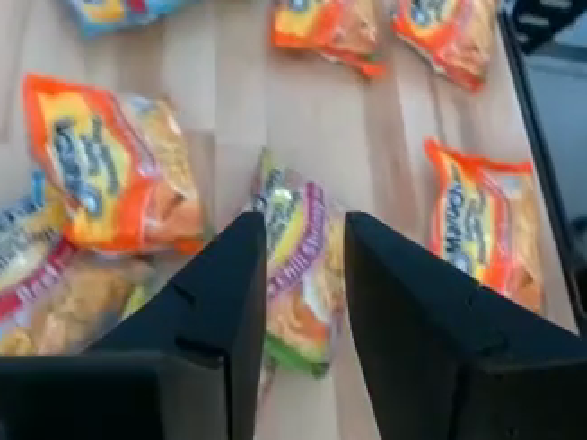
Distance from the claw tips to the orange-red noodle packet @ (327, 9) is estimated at 439 mm.
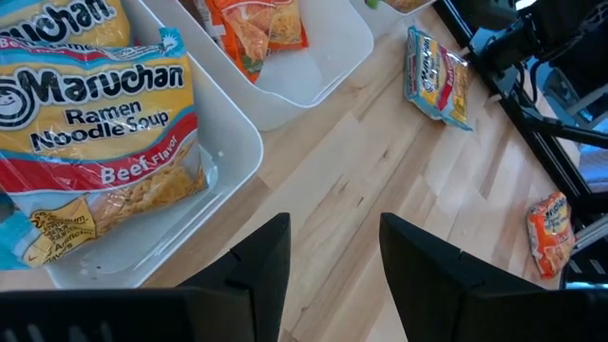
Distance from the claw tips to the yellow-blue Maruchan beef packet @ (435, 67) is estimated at 423 mm.
